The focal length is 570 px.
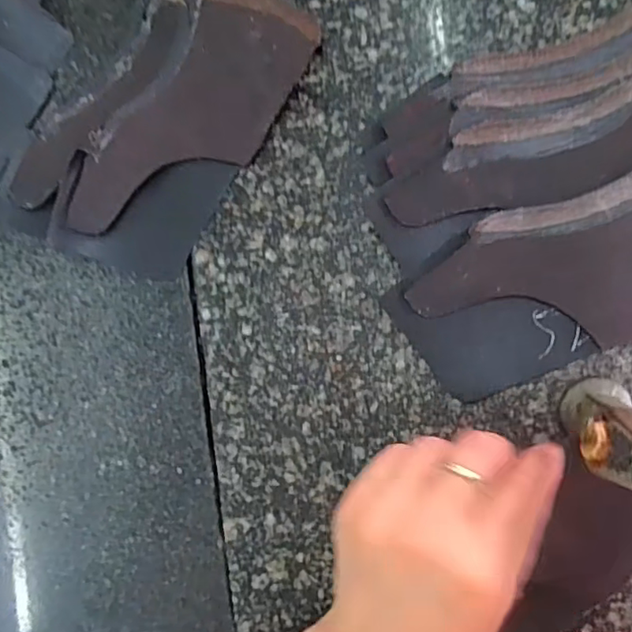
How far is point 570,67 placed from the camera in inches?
10.64

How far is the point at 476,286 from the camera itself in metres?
0.269

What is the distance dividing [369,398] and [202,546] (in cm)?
11.8

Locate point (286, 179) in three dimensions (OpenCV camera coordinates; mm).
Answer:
(-14, -69, 305)

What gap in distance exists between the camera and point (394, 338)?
0.922ft

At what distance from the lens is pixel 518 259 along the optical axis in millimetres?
265

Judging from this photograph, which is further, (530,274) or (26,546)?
(26,546)

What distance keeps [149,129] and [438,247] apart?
163mm

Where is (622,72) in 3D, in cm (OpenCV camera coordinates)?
(13.9, -10.9, 26.2)

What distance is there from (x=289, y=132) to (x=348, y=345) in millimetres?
114

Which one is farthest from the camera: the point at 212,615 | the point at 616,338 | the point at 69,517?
the point at 69,517

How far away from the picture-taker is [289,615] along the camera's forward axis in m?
0.277

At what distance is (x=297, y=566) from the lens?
278mm

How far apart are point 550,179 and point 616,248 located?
4.4cm

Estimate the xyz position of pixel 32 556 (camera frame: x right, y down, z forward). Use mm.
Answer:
(-156, 134, 318)

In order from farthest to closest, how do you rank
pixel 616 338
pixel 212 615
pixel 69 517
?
pixel 69 517, pixel 212 615, pixel 616 338

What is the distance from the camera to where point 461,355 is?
272 millimetres

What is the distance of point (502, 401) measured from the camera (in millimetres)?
266

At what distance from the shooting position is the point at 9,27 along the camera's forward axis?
337 millimetres

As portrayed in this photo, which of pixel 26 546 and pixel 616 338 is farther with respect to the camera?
pixel 26 546

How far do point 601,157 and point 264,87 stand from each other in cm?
16.8

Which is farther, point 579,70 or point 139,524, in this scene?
point 139,524

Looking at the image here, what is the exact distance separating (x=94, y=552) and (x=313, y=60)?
0.284 metres
